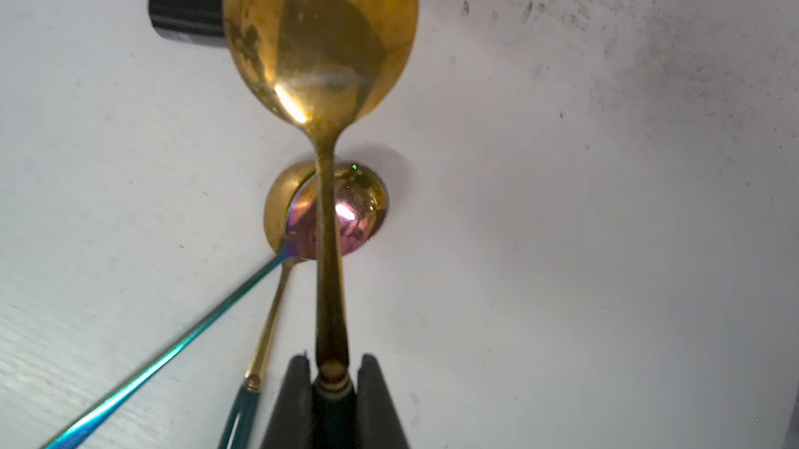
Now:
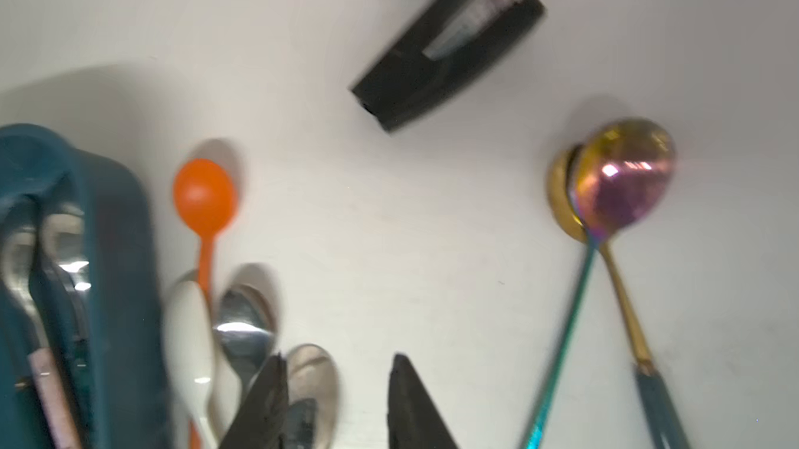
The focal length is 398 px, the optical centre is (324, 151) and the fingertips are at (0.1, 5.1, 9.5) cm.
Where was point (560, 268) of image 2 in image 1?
[240, 263]
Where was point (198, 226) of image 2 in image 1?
out of view
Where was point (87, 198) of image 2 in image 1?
out of view
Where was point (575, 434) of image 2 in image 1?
[159, 412]
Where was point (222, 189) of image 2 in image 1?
out of view
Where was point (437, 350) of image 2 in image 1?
[75, 276]
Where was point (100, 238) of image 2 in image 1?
out of view
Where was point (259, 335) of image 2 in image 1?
out of view
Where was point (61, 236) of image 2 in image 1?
out of view
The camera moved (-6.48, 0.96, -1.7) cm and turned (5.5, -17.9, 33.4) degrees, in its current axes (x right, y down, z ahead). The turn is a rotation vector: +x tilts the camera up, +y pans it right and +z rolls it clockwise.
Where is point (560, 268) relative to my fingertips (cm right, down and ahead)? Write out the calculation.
In image 1: (240, 263)
Lens distortion: small
With the camera's turn undone = (240, 263) rotated by (-5.5, 17.9, -33.4) degrees = (448, 298)
Parallax in x = 448 - 560 = -112 px
Pixels from centre = 448 - 324 = 124 px
Depth = (focal length * move right - pixels from centre * move ahead) / parallax = (398 * (-6.48) - 124 * (-1.7)) / (-112) = (-2579.04 - (-210.8)) / (-112) = -2368.24 / (-112) = 21.1 cm
Right of the camera: about 12.5 cm
Down from the camera: about 5.8 cm
From the fingertips = (right, down, depth) - fingertips = (12.5, 5.8, 21.1) - (0.1, 5.1, 9.5) = (12.4, 0.7, 11.6) cm
Between the fingers? no
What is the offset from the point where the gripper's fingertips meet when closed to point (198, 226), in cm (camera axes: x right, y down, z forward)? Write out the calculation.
In image 1: out of view, so can't triangulate
Depth: about 23.5 cm
Right of the camera: about -7.4 cm
Down from the camera: about 4.1 cm
From the fingertips = (right, down, depth) - fingertips = (-7.4, 4.1, 23.5) - (0.1, 5.1, 9.5) = (-7.5, -1.0, 14.0) cm
Between the fingers? no
